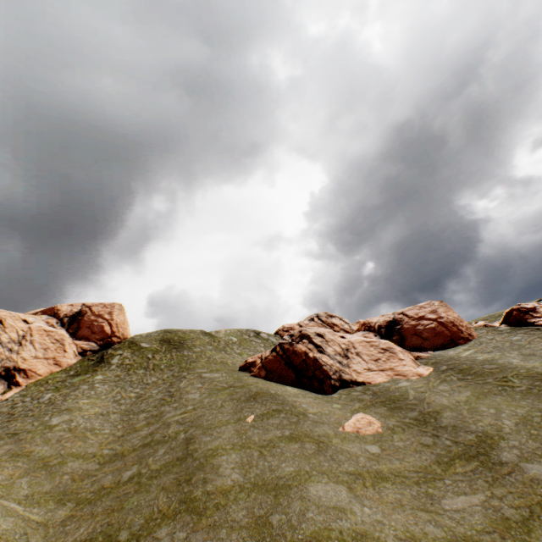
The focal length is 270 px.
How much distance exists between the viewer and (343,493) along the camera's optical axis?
11023 mm

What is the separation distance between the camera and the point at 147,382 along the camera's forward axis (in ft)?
98.2

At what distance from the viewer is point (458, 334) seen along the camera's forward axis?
27.4 meters

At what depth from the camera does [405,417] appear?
55.2 feet

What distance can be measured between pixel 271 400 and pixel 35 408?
21720 millimetres

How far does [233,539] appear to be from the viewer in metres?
9.51

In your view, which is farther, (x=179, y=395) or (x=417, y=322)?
(x=417, y=322)

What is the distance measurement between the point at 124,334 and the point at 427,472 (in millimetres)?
45054

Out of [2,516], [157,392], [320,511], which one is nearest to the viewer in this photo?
[320,511]

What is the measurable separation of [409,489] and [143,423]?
18.4 meters

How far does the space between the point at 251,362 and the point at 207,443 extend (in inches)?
591

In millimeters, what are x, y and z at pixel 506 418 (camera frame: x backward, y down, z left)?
(-14367, 7835, -12459)

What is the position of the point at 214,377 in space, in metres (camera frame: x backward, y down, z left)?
(-28.75, 11.28, 5.97)

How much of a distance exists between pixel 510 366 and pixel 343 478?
1597 centimetres

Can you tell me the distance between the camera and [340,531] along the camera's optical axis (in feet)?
30.0

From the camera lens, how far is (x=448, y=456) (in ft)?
42.5

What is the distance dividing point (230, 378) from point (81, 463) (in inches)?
537

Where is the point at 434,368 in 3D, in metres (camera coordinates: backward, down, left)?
(-22.94, 8.28, -13.80)

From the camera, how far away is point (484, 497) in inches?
417

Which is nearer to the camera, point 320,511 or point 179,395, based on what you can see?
point 320,511

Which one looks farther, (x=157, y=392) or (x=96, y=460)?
(x=157, y=392)

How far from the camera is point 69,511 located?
1264 cm

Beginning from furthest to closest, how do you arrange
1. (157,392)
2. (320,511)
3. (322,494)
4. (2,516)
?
1. (157,392)
2. (2,516)
3. (322,494)
4. (320,511)
